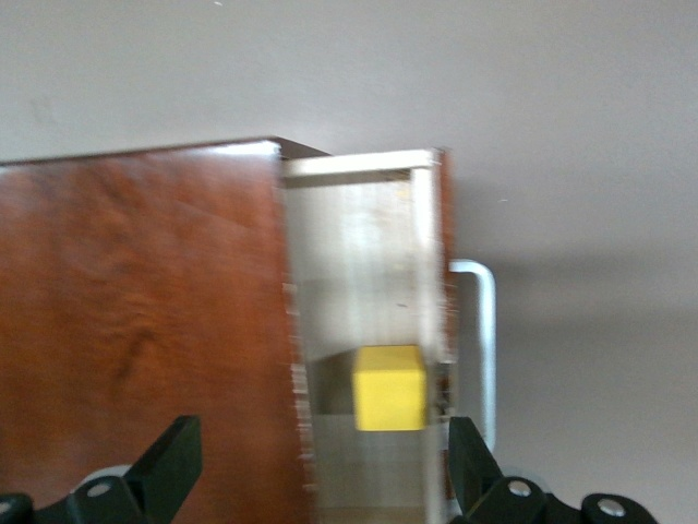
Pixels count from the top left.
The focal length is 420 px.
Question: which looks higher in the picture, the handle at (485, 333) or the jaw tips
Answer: the handle at (485, 333)

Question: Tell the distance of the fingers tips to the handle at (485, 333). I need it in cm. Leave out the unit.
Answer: 34.0

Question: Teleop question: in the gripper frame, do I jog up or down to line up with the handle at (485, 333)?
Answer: down

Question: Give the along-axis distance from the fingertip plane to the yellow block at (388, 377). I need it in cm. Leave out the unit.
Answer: 14.2

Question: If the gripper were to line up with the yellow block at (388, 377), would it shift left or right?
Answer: right

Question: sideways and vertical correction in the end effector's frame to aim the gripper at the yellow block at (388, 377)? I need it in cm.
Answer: right by 3.7 and down by 3.1

